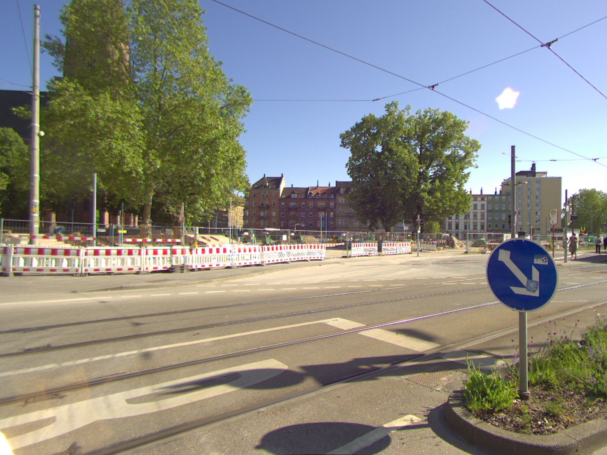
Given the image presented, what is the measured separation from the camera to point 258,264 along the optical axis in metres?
19.1

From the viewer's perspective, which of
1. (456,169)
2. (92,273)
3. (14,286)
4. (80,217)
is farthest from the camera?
(80,217)

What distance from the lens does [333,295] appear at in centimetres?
882

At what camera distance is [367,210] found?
61.2m

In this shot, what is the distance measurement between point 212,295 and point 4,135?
244 feet

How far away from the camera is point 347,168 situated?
201 ft

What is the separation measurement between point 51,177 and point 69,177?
1225 millimetres

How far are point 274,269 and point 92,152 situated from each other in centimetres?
1870

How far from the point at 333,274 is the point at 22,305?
9.26 metres

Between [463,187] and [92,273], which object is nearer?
[92,273]

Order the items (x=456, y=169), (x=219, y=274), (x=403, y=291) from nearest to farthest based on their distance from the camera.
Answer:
1. (x=403, y=291)
2. (x=219, y=274)
3. (x=456, y=169)

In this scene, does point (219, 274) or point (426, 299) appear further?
point (219, 274)

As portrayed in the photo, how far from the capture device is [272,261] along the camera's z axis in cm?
2160

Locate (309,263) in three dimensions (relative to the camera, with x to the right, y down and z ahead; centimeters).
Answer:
(35, 194, 2074)

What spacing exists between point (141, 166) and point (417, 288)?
22830mm

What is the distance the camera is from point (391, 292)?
9.46 metres

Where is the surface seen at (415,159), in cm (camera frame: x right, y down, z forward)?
(1830, -1063, 5972)

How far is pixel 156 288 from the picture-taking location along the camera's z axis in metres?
10.8

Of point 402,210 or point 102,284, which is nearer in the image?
point 102,284

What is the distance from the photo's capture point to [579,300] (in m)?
8.38

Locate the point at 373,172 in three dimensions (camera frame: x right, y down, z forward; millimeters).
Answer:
(11185, -8443, 59017)

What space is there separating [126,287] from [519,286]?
1062 centimetres

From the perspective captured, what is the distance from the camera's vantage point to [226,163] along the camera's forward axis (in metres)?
35.7
